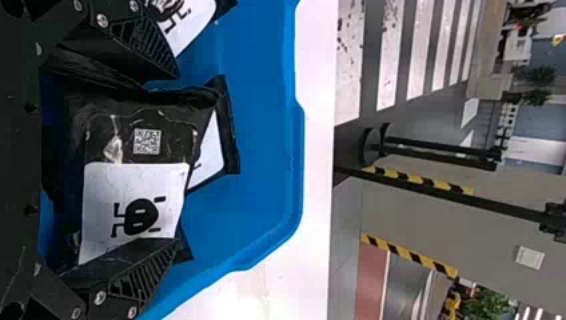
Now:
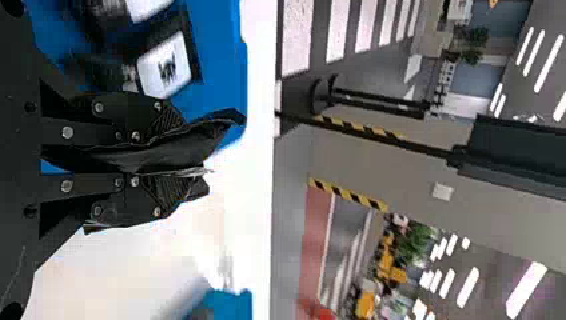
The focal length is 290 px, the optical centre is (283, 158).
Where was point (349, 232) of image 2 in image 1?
[407, 291]
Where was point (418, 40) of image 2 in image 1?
[473, 83]
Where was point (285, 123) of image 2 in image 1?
[335, 175]
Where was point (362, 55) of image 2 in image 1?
[414, 101]
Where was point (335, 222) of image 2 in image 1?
[391, 279]
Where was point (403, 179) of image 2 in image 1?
[475, 239]
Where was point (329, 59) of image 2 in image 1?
[379, 106]
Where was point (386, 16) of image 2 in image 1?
[438, 61]
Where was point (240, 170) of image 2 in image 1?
[290, 259]
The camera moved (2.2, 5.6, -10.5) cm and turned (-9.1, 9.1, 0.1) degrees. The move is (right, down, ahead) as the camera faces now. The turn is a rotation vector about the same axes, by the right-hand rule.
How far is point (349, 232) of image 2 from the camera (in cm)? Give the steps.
Match in image 1: (407, 291)
Lens distortion: small
Without the rotation = (407, 291) rotated by (9.1, -9.1, -0.1) degrees = (351, 233)
Shift in x = 351 − 349 = 2 px, too small to triangulate
Depth by eye ≈ 535.4 cm
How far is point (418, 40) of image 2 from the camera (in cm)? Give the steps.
Match in image 1: (473, 83)
Lens distortion: small
Without the rotation = (473, 83) rotated by (9.1, -9.1, -0.1) degrees = (421, 40)
Shift in x = 421 − 418 = 3 px, too small to triangulate
Depth by eye ≈ 598.3 cm
